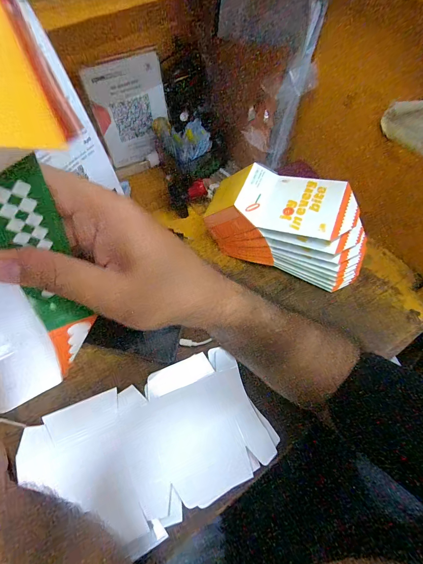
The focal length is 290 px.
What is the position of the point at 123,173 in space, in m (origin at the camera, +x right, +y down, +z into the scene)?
(-0.204, -0.252, 0.682)

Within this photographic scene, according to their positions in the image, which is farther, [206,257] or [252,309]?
[206,257]

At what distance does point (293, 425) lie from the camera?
476 millimetres

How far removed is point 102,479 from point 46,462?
8.1cm

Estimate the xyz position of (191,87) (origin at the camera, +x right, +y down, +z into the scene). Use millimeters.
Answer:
(-42, -405, 608)

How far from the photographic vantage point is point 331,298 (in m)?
0.51

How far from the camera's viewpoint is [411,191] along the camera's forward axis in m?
0.47

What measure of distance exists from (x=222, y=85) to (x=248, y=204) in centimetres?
28.3

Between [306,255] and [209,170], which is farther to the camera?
[209,170]

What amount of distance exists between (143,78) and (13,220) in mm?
531

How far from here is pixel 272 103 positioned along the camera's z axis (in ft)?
1.63

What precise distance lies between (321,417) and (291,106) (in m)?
0.52

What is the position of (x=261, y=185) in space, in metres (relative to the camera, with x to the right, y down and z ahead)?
(0.079, -0.154, 0.465)

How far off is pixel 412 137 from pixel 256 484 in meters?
0.57

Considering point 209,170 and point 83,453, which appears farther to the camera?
point 209,170

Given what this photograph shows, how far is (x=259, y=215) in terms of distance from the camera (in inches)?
17.63

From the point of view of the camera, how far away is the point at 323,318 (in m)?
0.51

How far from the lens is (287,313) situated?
1.736 feet

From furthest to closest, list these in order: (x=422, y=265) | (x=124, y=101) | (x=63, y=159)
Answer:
(x=124, y=101) > (x=422, y=265) > (x=63, y=159)

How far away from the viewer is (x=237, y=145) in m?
0.58

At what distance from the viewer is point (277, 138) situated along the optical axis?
0.55 metres

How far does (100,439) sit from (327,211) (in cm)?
45.6

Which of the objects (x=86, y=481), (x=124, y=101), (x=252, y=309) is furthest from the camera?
(x=124, y=101)
